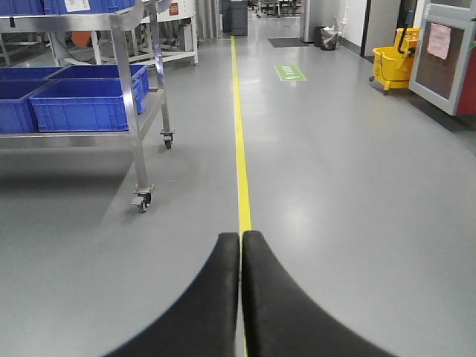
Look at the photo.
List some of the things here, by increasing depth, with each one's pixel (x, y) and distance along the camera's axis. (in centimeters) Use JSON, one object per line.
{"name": "metal rack", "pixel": [117, 23], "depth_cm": 139.9}
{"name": "blue plastic bin", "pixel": [87, 105], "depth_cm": 164.3}
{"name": "blue plastic bin", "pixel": [17, 114], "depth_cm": 164.4}
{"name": "blue plastic bin", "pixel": [139, 74], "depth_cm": 200.5}
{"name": "blue plastic bin", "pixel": [45, 71], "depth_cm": 217.9}
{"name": "yellow mop bucket", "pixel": [393, 65], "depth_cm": 313.1}

